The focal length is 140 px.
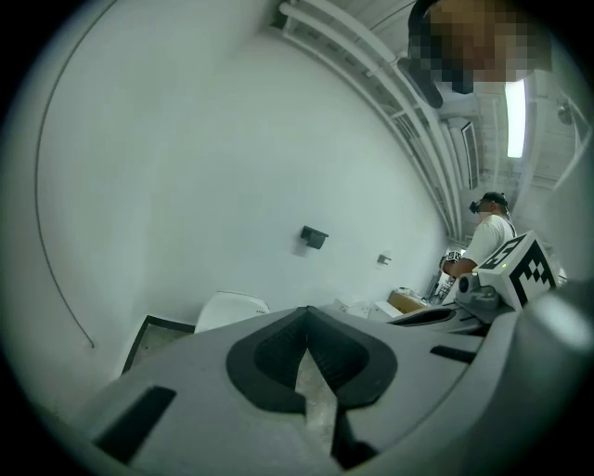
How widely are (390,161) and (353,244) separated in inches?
42.89

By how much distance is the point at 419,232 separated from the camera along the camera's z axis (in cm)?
209.8

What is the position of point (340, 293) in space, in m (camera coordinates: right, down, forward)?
(0.419, 0.596, 1.447)

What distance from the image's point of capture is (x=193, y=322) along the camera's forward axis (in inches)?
32.92

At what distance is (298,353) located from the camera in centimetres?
8.5

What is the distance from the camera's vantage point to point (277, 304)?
1.128m

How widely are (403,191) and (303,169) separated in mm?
1477

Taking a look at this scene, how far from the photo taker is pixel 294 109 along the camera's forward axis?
0.808 metres

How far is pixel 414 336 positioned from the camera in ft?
0.164

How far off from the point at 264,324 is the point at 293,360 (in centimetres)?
3.6

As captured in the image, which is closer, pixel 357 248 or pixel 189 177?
pixel 189 177

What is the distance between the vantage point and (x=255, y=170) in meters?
0.823

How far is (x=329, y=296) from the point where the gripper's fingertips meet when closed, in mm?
1412

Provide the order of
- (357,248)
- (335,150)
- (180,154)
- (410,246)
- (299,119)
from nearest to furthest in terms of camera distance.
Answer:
(180,154) < (299,119) < (335,150) < (357,248) < (410,246)

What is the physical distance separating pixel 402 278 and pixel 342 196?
2.061m

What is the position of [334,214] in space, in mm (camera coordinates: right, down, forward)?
(280, -207, 1165)

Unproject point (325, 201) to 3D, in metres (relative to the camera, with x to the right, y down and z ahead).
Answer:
(0.190, -0.300, 1.096)

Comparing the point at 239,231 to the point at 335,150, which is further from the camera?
the point at 335,150

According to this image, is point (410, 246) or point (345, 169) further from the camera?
point (410, 246)

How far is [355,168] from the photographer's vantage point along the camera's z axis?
1.158 metres

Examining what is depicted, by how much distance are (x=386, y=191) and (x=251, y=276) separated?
162.1 cm

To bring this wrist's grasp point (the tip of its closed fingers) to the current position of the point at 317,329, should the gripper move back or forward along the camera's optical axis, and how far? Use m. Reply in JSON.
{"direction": "back", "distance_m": 0.024}

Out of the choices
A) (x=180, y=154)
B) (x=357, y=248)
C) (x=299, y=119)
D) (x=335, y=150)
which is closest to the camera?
(x=180, y=154)

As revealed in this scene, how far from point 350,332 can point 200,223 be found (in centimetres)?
95.1

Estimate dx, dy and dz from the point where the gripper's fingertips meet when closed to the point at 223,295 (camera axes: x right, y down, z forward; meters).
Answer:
(-0.427, 0.249, 0.557)

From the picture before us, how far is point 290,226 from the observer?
101.8 cm

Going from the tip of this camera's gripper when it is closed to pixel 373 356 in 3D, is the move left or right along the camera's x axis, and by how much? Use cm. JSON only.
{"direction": "right", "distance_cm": 2.2}
